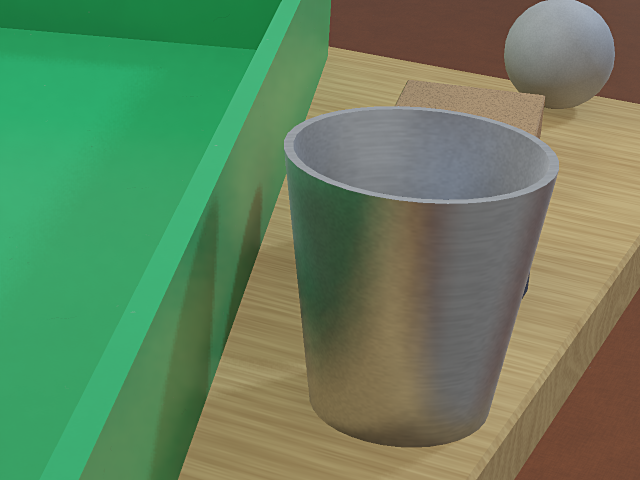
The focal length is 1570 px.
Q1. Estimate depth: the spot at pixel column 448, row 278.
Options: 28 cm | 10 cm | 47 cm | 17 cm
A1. 47 cm

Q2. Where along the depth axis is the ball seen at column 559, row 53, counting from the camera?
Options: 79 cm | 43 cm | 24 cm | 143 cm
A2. 79 cm

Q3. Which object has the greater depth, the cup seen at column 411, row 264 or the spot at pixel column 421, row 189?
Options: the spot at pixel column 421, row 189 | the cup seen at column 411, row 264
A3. the spot at pixel column 421, row 189

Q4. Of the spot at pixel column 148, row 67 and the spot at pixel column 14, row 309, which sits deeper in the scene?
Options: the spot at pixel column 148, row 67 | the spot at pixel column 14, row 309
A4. the spot at pixel column 148, row 67

